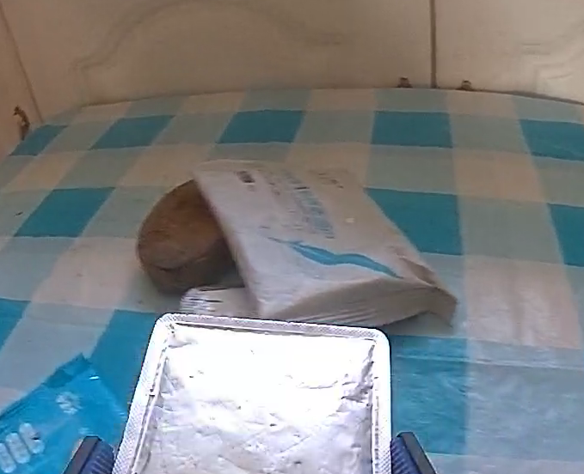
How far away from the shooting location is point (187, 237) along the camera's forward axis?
0.263 metres

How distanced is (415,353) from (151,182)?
0.217 meters

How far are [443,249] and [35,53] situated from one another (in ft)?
1.448

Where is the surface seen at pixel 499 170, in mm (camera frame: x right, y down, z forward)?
(133, -46, 322)

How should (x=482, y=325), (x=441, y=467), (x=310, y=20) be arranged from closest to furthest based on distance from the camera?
(x=441, y=467)
(x=482, y=325)
(x=310, y=20)

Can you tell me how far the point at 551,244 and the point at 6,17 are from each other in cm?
51.6

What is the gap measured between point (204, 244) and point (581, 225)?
0.210 meters

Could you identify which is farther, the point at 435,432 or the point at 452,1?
the point at 452,1

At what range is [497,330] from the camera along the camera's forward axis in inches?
8.61

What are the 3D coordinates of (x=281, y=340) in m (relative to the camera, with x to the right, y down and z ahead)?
(-0.003, 0.026, 0.134)

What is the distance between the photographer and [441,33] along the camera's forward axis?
1.303ft

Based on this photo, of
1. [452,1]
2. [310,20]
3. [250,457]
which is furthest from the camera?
[310,20]

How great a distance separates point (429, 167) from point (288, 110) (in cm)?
13.6

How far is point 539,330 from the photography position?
21.6 cm

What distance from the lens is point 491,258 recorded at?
0.840ft

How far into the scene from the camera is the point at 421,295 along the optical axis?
0.222 metres

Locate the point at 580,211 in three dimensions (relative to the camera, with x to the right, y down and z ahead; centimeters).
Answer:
(17.0, -2.0, 28.2)

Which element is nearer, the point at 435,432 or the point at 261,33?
the point at 435,432

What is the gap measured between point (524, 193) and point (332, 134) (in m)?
0.141

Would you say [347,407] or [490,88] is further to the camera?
[490,88]

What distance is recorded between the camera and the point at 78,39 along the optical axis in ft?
1.502

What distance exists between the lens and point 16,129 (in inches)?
21.32

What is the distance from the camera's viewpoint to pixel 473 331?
220mm
